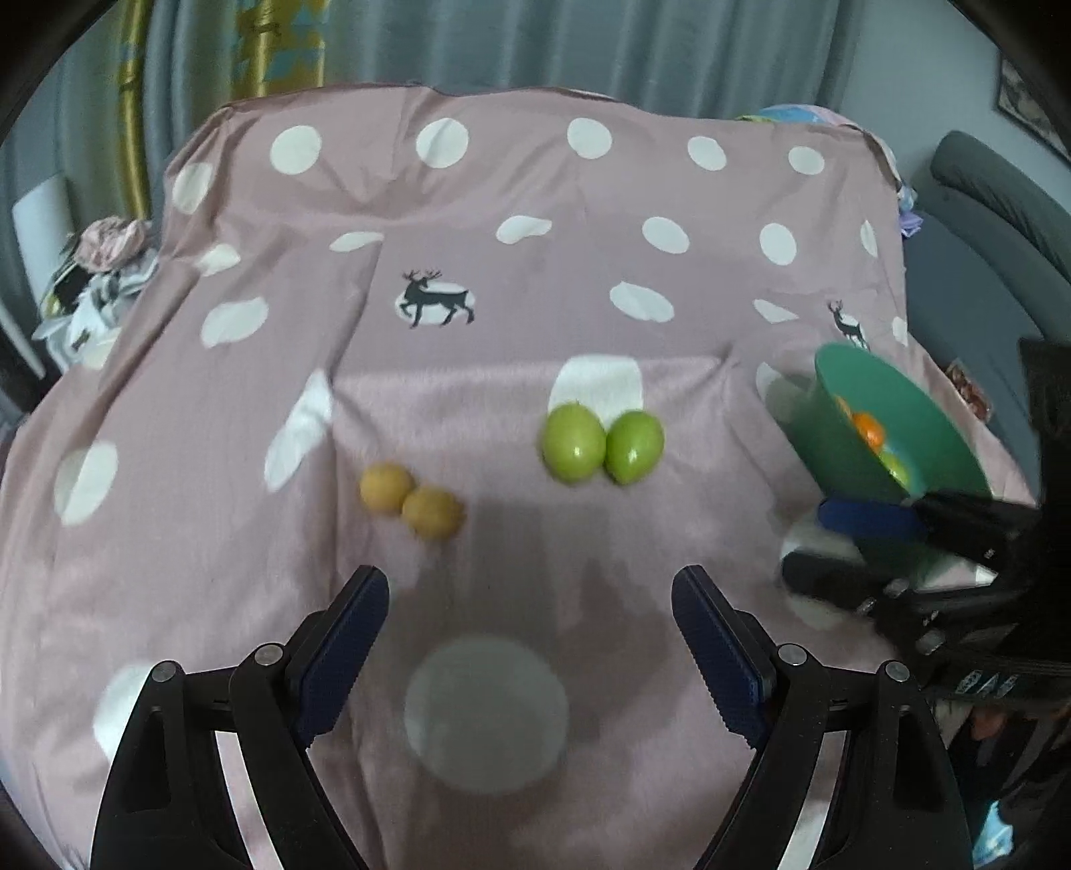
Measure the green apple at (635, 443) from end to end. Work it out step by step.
True size: about 4.2 cm
Endpoints: (632, 483), (638, 410)
Apparent size = sqrt((638 - 632)^2 + (483 - 410)^2) = 73 px
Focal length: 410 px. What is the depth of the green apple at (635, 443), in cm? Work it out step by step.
Depth = focal length * true size / apparent size = 410 * 4.2 / 73 = 23.6 cm
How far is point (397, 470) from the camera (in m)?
0.196
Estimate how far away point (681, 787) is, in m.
0.127
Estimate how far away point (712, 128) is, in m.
0.463
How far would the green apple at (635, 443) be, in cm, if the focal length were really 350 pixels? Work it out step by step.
Depth = focal length * true size / apparent size = 350 * 4.2 / 73 = 20.1 cm
